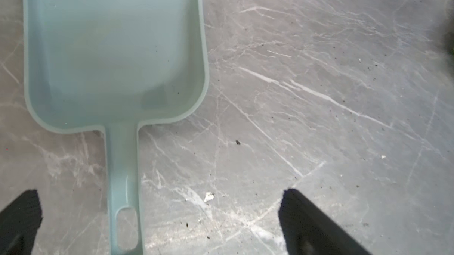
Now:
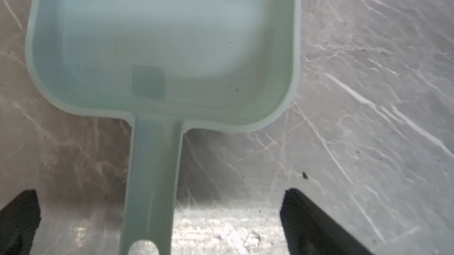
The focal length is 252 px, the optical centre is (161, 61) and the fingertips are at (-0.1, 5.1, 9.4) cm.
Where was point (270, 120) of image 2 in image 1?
[196, 106]
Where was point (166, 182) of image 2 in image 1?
[133, 165]
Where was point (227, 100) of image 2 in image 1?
[173, 101]
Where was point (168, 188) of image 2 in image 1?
[135, 169]
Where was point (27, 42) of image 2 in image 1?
[25, 92]
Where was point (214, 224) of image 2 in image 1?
[180, 191]
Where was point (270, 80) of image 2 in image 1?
[196, 79]
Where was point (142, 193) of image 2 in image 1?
[118, 176]
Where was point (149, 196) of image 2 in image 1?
[124, 178]
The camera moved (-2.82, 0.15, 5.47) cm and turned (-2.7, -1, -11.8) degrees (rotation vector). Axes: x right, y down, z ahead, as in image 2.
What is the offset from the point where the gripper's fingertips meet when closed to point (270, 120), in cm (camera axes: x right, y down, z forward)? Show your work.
In image 1: (196, 106)
Lens distortion: small
With the camera's turn undone = (196, 106) rotated by (2.7, 1, 11.8) degrees = (191, 101)
Parallax in x = 191 - 270 = -79 px
Pixels from centre = 191 - 161 = 30 px
Depth = (focal length * move right - pixels from centre * move ahead) / parallax = (252 * (-2.82) - 30 * 5.47) / (-79) = (-710.64 - 164.1) / (-79) = -874.74 / (-79) = 11.1 cm
Right of the camera ~ 4.8 cm
Down from the camera ~ 2.4 cm
From the fingertips = (right, down, depth) - fingertips = (4.8, 2.4, 11.1) - (-0.1, 5.1, 9.4) = (4.9, -2.7, 1.7) cm
Between the fingers? no
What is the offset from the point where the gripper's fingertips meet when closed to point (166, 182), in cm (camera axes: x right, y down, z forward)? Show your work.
In image 1: (133, 165)
Lens distortion: small
With the camera's turn undone = (133, 165) rotated by (2.7, 1, 11.8) degrees = (119, 144)
Parallax in x = 119 - 166 = -47 px
Pixels from centre = 119 - 161 = -42 px
Depth = (focal length * move right - pixels from centre * move ahead) / parallax = (252 * (-2.82) - (-42) * 5.47) / (-47) = (-710.64 - (-229.74)) / (-47) = -480.9 / (-47) = 10.2 cm
Right of the camera ~ 0.2 cm
Down from the camera ~ 4.6 cm
From the fingertips = (right, down, depth) - fingertips = (0.2, 4.6, 10.2) - (-0.1, 5.1, 9.4) = (0.3, -0.5, 0.8) cm
Between the fingers? maybe
